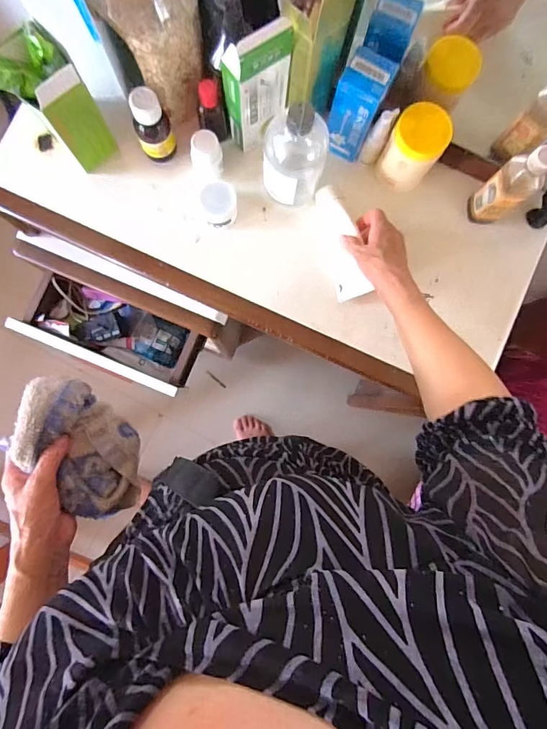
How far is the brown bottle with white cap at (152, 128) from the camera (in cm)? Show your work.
Edges: (140, 86), (163, 162)
Actual size ≈ 10.4 cm
Size in pixels = sqrt((163 - 140)^2 + (162 - 86)^2) = 79 px
Focal length ≈ 410 px
Distance from the camera = focal length * actual size / size in pixels = 410 * 10.4 / 79 = 54.0 cm
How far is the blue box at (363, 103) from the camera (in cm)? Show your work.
Edges: (378, 54), (331, 152)
Actual size ≈ 14.3 cm
Size in pixels = sqrt((378 - 331)^2 + (152 - 54)^2) = 109 px
Distance from the camera = focal length * actual size / size in pixels = 410 * 14.3 / 109 = 53.8 cm
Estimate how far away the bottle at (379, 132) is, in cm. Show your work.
Edges: (390, 110), (365, 164)
Actual size ≈ 8.1 cm
Size in pixels = sqrt((390 - 365)^2 + (164 - 110)^2) = 60 px
Distance from the camera = focal length * actual size / size in pixels = 410 * 8.1 / 60 = 55.4 cm
